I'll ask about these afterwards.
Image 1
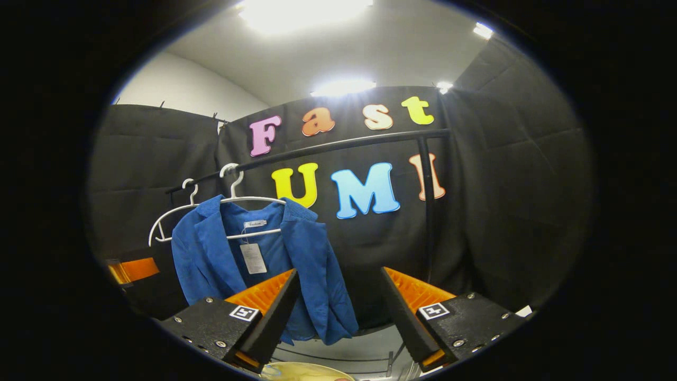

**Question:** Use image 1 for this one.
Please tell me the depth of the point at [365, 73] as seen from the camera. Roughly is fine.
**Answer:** ~2035 mm

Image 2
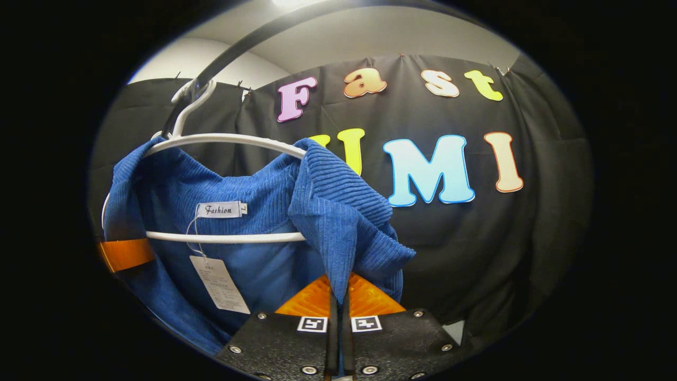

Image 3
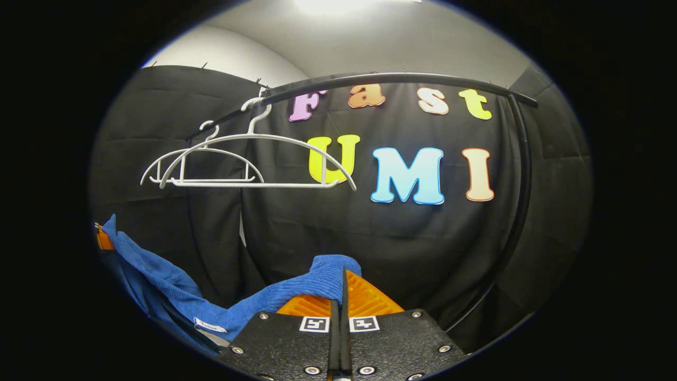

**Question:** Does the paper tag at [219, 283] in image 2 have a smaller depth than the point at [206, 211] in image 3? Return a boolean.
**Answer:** true

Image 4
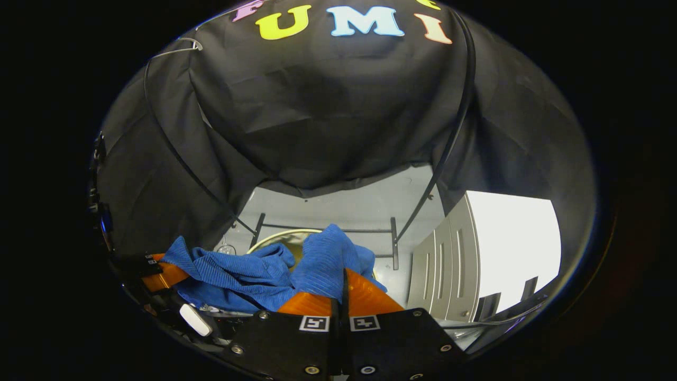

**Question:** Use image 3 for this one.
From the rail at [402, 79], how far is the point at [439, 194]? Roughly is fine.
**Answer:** ~731 mm

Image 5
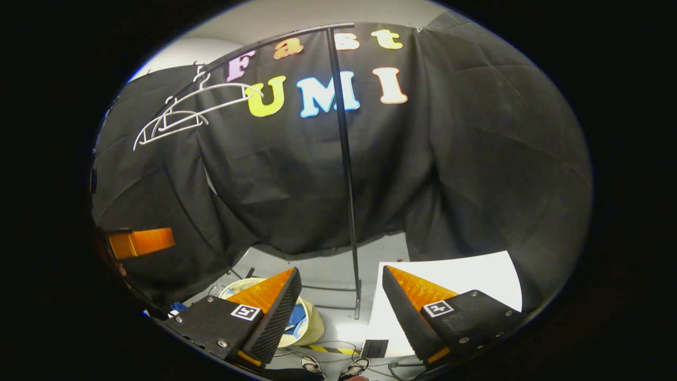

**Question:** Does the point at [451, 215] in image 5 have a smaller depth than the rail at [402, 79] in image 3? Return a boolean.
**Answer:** false

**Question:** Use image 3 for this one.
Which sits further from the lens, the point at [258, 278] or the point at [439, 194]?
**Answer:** the point at [258, 278]

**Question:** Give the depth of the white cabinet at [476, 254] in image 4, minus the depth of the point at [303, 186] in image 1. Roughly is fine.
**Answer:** -780 mm

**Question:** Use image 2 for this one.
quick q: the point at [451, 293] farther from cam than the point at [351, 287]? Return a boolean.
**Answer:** true

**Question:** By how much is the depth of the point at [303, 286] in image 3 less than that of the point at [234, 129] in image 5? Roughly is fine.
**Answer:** 832 mm

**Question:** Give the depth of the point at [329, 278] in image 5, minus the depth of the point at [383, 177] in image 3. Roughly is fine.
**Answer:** 218 mm

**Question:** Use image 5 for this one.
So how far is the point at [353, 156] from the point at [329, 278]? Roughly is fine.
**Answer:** ~932 mm

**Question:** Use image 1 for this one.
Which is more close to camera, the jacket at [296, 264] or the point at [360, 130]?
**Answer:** the jacket at [296, 264]

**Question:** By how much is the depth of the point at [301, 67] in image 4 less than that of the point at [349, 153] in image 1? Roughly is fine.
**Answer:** 430 mm

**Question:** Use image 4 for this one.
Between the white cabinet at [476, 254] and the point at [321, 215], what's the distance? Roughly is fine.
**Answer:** ~905 mm

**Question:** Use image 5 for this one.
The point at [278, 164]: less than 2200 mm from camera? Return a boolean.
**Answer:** true

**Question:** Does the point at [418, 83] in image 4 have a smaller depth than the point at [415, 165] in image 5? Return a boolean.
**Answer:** true

